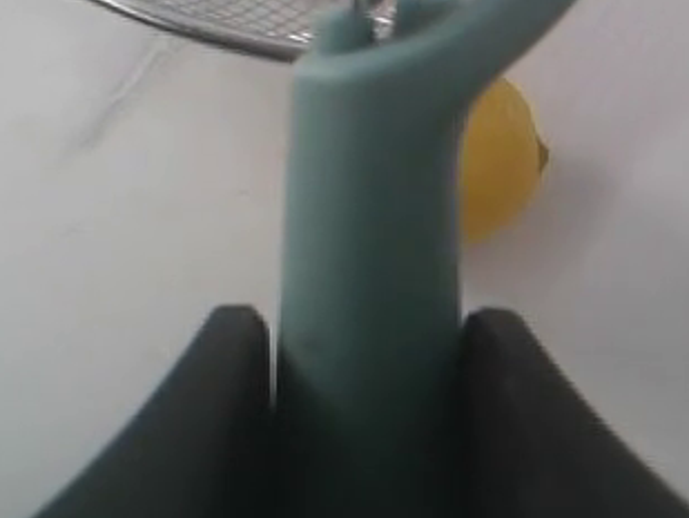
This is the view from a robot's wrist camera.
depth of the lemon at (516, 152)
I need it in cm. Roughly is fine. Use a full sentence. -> The z-distance from the camera to the lemon at (516, 152) is 30 cm.
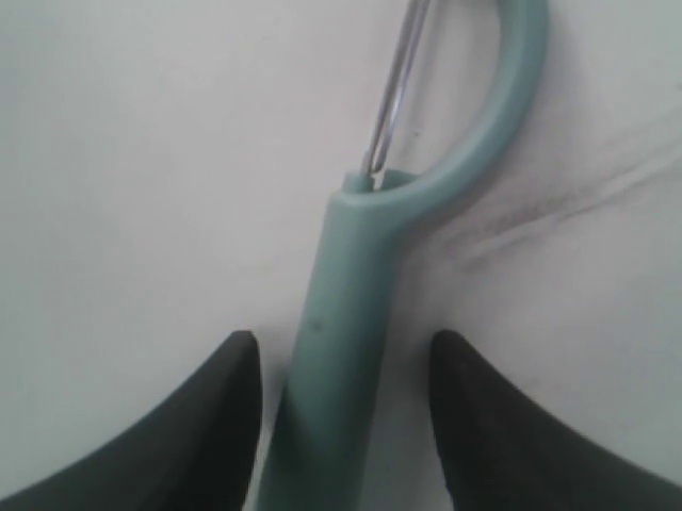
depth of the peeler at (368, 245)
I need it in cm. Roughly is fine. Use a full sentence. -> The z-distance from the camera to the peeler at (368, 245) is 10 cm.
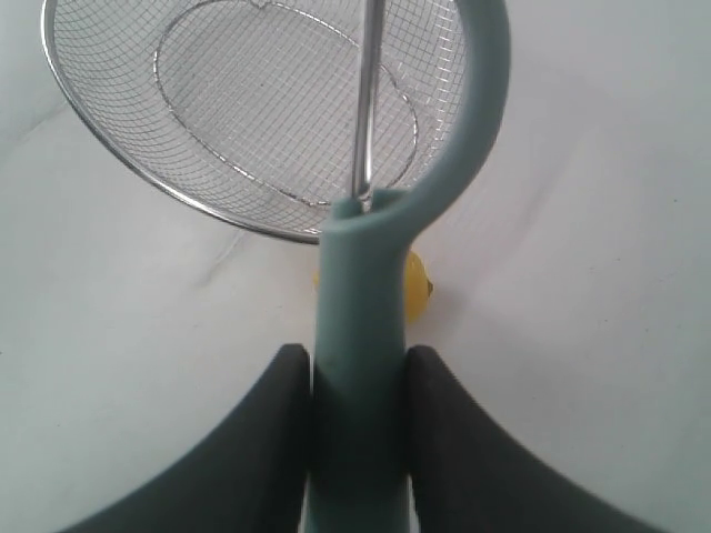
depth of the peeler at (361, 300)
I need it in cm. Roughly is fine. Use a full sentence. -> The z-distance from the camera to the peeler at (361, 300) is 10 cm.
